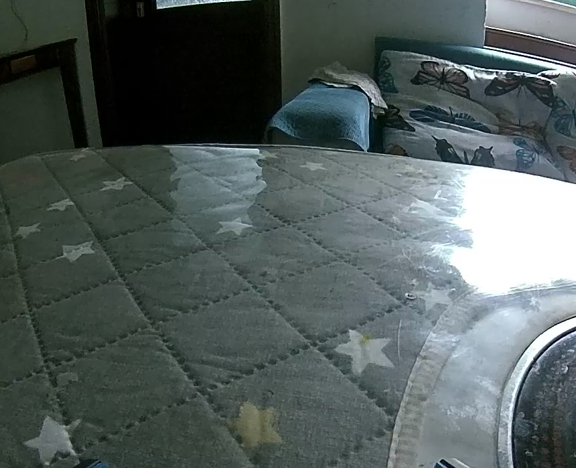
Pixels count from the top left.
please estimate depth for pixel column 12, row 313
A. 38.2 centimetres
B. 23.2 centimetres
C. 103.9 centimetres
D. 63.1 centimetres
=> B.
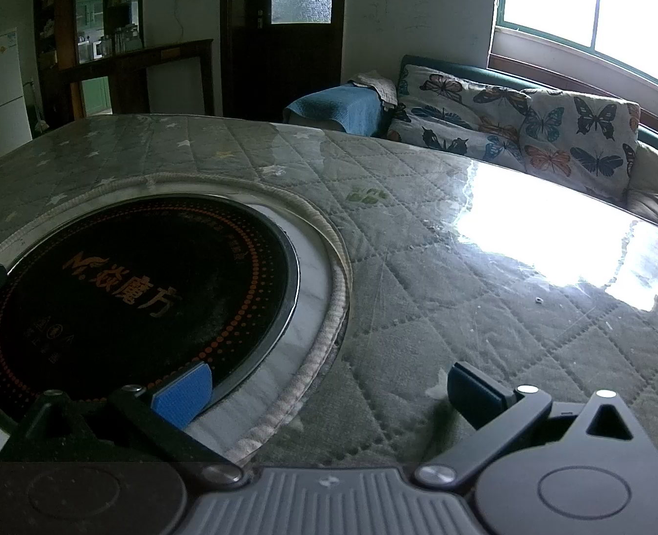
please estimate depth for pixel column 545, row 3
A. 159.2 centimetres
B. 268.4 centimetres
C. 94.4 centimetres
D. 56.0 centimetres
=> A.
